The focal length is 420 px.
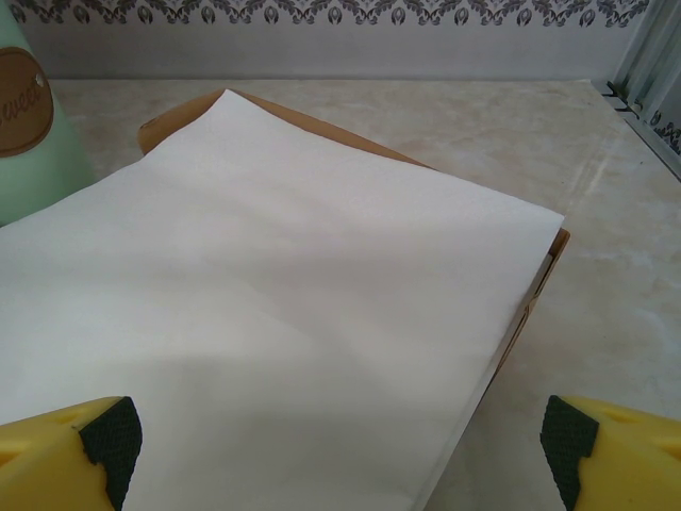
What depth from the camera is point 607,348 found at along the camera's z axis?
200 mm

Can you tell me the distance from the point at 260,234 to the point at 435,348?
9.0 cm

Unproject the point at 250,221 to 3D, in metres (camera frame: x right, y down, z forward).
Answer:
(-0.042, -0.018, 0.193)

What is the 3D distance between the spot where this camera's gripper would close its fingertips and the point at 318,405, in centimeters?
4.9

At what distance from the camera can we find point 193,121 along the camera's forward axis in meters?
0.239

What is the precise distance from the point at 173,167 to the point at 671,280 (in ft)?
0.910

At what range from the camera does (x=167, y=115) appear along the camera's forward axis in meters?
0.236

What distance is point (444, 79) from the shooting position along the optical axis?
1.428 feet

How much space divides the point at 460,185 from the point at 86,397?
17.6 cm

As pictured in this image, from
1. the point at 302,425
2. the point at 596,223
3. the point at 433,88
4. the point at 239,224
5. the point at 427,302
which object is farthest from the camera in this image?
the point at 433,88

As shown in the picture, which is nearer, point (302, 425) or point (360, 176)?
point (302, 425)

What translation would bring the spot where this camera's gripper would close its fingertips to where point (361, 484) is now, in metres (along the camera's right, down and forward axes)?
(0.005, 0.031, 0.030)

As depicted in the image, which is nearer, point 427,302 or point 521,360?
point 427,302

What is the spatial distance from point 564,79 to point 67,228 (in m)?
0.468

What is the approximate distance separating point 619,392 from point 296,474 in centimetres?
15.0

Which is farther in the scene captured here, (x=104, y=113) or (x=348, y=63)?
(x=348, y=63)

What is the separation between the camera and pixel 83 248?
18.0cm

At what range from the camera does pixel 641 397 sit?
0.183 m

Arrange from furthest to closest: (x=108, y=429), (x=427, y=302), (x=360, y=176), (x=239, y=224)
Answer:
(x=360, y=176)
(x=239, y=224)
(x=427, y=302)
(x=108, y=429)

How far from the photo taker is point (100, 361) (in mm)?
147

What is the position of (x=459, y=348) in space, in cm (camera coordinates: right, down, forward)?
(4.3, 3.2, 15.0)

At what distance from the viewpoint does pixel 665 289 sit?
22.5 centimetres

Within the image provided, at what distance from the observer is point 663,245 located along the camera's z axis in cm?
24.8

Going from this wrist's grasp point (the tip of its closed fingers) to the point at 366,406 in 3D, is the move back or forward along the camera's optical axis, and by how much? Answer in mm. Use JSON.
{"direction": "forward", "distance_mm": 47}

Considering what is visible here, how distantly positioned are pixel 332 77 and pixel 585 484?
0.427 m

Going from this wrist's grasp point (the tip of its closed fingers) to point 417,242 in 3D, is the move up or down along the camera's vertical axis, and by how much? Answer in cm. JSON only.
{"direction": "up", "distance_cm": 4.3}

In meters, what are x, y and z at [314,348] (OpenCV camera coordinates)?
(-0.010, 0.032, 0.153)
